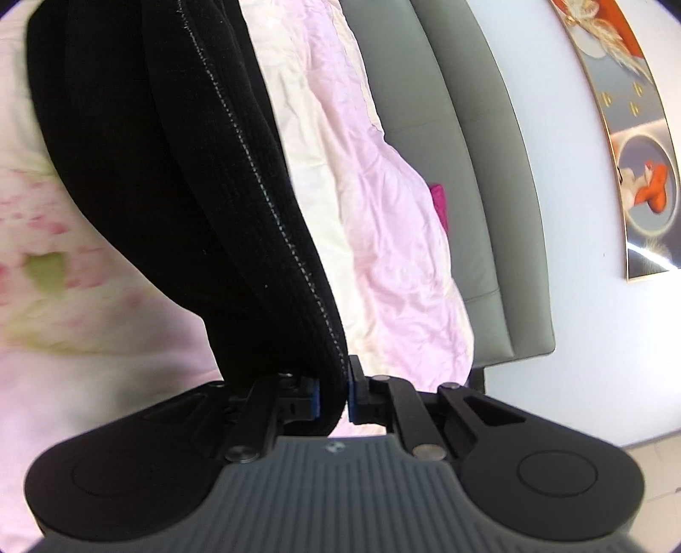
> Camera distance of pixel (527, 75)?
(a) 352.9 centimetres
(b) 46.9 centimetres
(c) 180.1 centimetres
(d) 91.9 centimetres
(d) 91.9 centimetres
> How far does pixel (439, 241) sit from pixel (407, 97)?
(a) 55.2 centimetres
(b) 381.1 centimetres
(c) 105.1 centimetres
(d) 200.1 centimetres
(a) 55.2 centimetres
> Is the gap between the camera and pixel (579, 399) smaller than 190 centimetres?
(a) No
(b) Yes
(b) Yes
> Quick check: how far is pixel (593, 352) from pixel (397, 175)?
(a) 129.3 centimetres
(b) 204.8 centimetres
(c) 81.6 centimetres
(d) 51.5 centimetres
(a) 129.3 centimetres
